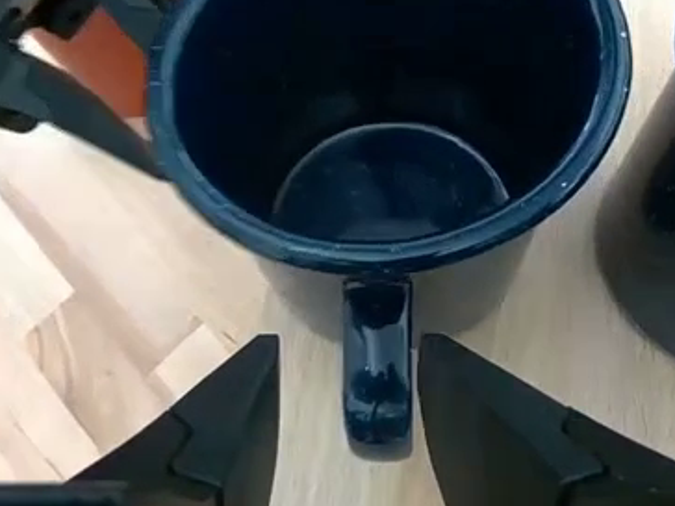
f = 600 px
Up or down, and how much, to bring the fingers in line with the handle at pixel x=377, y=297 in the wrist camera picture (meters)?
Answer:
Up 0.008 m
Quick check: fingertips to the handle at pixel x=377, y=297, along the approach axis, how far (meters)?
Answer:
Approx. 0.007 m
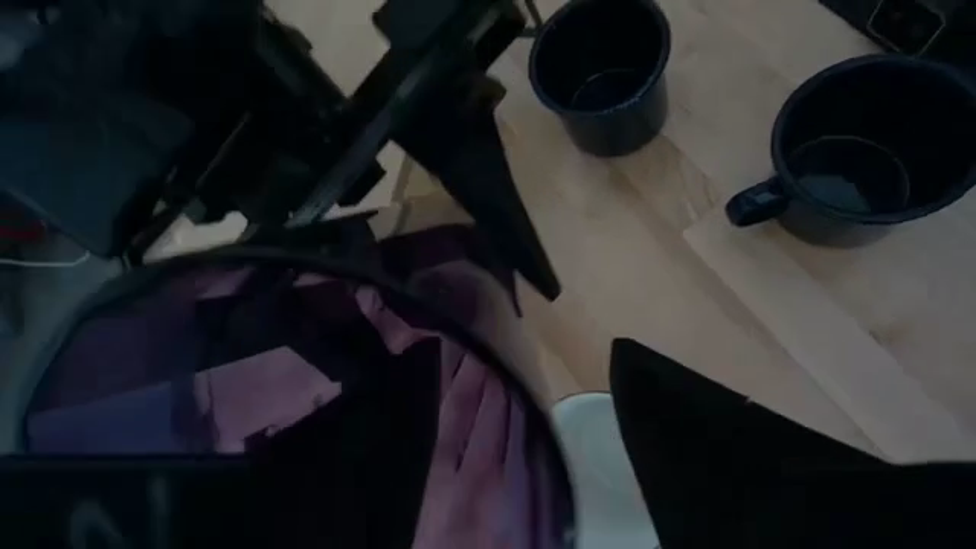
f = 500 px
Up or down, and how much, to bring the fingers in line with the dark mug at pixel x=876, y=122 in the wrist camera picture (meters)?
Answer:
Up 0.042 m
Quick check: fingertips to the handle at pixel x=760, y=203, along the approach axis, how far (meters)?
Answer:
Approx. 0.218 m
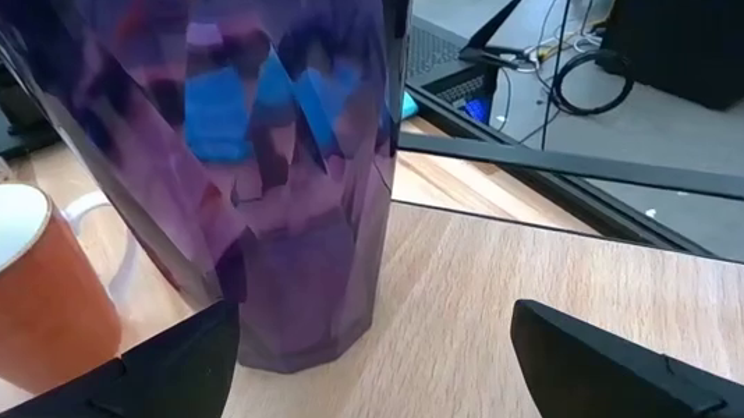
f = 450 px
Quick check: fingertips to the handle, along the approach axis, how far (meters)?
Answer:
Approx. 0.245 m
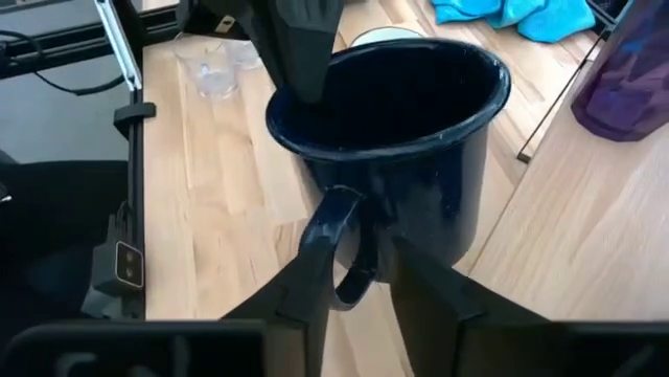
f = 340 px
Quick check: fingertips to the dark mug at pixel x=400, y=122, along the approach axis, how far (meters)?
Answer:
Approx. 0.102 m
